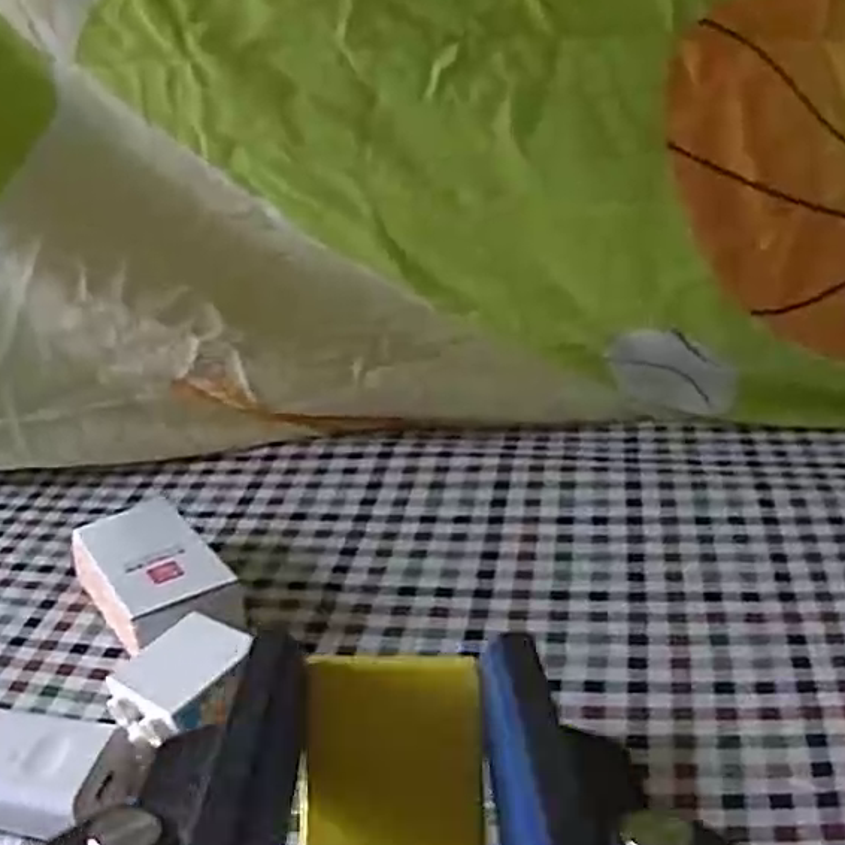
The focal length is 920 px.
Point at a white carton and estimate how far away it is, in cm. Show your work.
Position in the image: (147, 572)
Edge pixels: (95, 603), (215, 555)
Size in pixels = sqrt((215 - 95)^2 + (603 - 555)^2) = 129 px
True size: about 4.7 cm
Depth = focal length * true size / size in pixels = 920 * 4.7 / 129 = 33.5 cm
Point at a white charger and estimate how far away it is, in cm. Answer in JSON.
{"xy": [30, 775], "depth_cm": 23.0}
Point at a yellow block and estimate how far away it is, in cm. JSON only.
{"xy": [396, 727], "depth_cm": 12.3}
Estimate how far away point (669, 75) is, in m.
0.316
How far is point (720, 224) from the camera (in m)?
0.338
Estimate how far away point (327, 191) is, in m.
0.363
